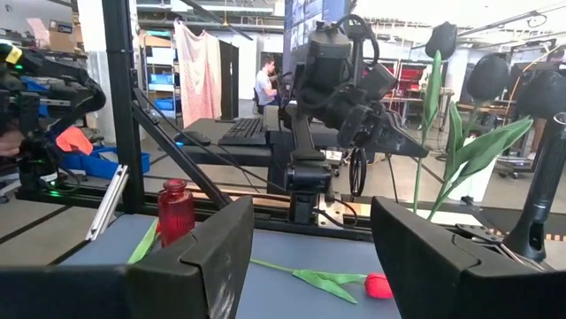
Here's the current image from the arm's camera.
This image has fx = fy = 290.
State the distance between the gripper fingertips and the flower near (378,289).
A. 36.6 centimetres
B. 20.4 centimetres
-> A
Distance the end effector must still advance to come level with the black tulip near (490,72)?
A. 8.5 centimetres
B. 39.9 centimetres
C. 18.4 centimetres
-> C
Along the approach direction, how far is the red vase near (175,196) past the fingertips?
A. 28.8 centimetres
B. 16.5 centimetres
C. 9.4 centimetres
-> A
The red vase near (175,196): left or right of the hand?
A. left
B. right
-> A
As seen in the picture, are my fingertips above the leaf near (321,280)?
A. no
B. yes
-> B
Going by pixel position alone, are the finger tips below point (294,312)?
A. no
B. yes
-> A
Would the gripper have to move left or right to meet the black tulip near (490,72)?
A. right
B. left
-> A
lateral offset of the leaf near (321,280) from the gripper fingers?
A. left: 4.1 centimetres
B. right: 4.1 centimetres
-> B
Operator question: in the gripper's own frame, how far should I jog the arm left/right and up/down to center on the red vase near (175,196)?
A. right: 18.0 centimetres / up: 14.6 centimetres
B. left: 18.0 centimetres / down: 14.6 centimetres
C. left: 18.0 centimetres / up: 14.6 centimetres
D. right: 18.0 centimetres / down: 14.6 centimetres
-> B
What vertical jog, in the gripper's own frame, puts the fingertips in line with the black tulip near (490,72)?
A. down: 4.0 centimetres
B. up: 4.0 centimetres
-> B
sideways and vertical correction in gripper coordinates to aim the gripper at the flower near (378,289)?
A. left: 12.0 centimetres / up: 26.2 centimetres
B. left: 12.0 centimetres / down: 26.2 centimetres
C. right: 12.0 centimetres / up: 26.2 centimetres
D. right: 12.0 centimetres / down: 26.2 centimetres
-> D
